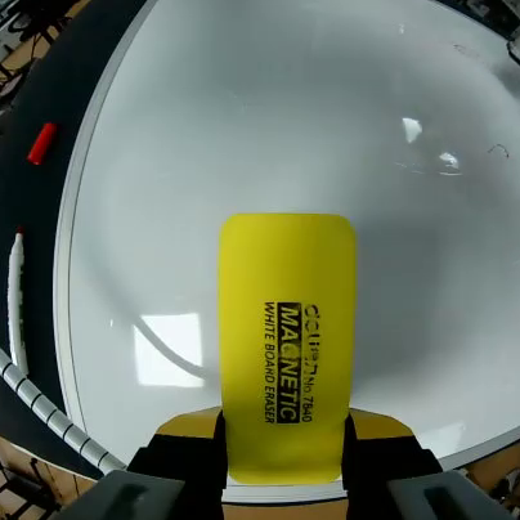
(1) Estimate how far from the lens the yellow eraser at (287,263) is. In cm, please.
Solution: 8.6 centimetres
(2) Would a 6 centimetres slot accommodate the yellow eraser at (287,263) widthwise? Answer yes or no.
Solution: Yes
